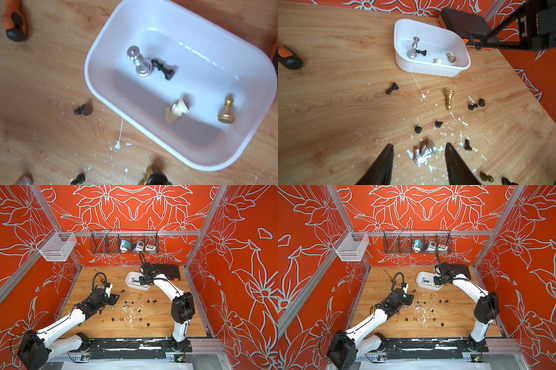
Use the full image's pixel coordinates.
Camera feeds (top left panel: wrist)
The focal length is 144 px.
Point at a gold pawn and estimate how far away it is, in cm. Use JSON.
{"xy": [226, 110], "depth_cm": 22.7}
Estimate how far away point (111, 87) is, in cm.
27.4
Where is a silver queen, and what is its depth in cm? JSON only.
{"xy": [138, 61], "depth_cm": 22.1}
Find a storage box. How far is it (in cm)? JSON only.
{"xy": [99, 50], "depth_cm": 22.5}
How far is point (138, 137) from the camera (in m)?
0.26
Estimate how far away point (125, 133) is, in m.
0.27
